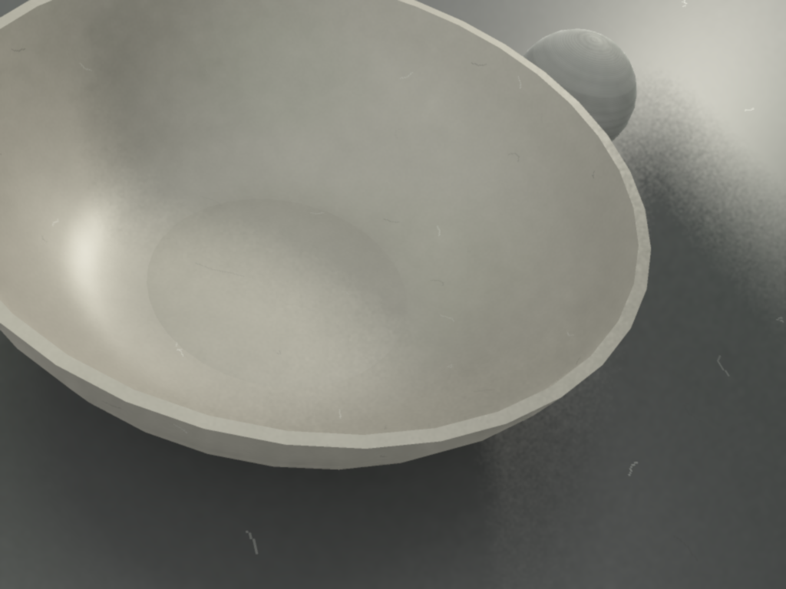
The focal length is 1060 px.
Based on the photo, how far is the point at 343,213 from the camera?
29.7 cm

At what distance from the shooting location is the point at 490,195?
11.53 inches

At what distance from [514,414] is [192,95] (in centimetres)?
14.7

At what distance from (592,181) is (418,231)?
0.169 feet

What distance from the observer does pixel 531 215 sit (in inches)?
11.14

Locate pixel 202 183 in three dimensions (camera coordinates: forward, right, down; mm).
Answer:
(292, -53, -31)

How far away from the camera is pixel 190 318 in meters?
0.258

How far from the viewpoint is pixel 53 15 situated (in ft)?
0.865

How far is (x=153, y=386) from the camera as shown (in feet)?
0.774

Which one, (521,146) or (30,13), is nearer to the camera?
(30,13)

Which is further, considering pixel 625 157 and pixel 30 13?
pixel 625 157

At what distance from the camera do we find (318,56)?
30.5 cm

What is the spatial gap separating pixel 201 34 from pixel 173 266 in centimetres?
7.0

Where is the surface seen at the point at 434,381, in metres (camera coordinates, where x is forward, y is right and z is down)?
(0.256, 0.010, 0.021)

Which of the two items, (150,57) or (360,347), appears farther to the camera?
(150,57)

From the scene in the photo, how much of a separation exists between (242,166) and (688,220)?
0.470 ft

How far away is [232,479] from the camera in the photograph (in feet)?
0.766

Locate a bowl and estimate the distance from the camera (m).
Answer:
[305, 225], 0.291 m
